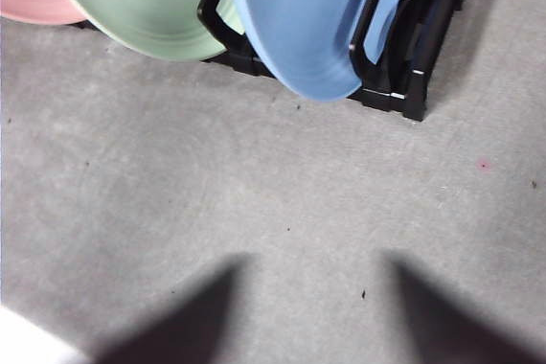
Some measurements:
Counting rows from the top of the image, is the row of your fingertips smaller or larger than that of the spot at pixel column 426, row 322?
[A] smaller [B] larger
A
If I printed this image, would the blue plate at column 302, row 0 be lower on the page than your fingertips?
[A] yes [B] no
B
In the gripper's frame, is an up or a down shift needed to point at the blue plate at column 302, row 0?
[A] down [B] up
B
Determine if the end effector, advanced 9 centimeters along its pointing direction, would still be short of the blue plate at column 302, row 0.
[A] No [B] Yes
B
